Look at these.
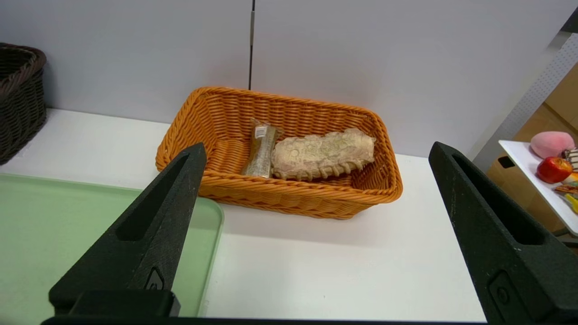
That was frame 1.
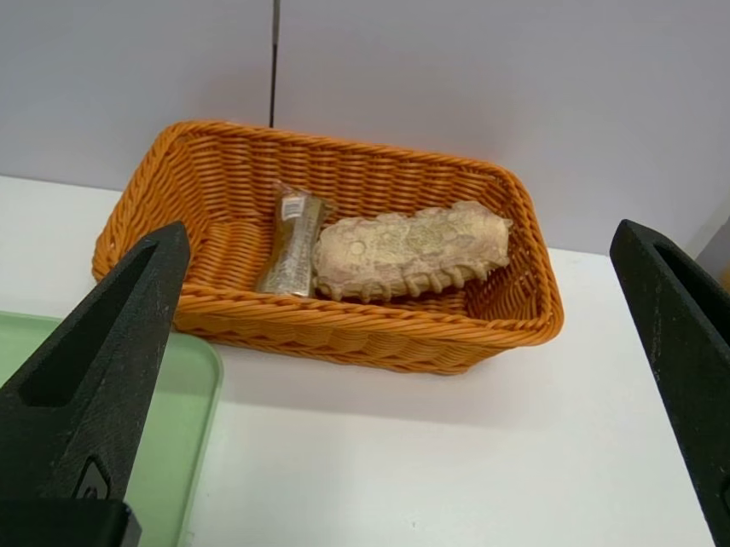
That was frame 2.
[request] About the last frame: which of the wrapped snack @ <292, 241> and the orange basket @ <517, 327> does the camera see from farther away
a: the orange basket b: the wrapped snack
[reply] b
